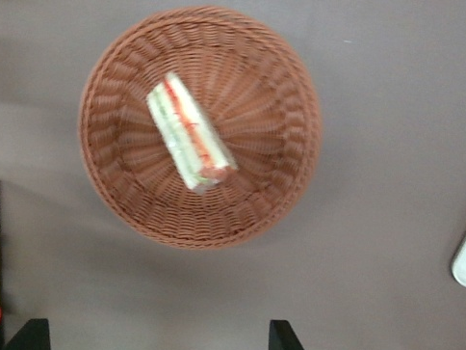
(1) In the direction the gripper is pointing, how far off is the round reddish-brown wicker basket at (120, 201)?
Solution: Approximately 34.4 cm
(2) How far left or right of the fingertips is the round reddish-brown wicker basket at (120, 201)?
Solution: Left: 7.9 cm
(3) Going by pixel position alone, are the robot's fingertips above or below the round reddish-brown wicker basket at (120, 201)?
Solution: Below
